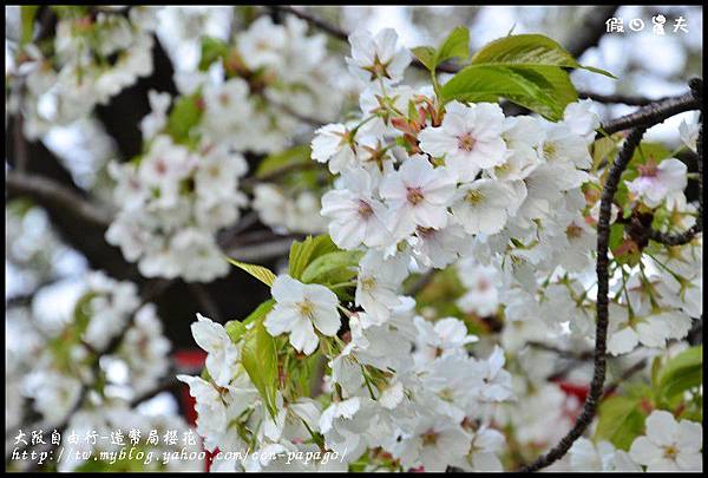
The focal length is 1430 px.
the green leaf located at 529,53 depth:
0.71m
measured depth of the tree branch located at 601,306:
0.74m
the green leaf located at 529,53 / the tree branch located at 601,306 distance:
0.14m
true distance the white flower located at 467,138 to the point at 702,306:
0.20m
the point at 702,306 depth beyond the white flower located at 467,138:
0.13m
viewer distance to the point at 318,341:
0.67m
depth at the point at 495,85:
0.69m
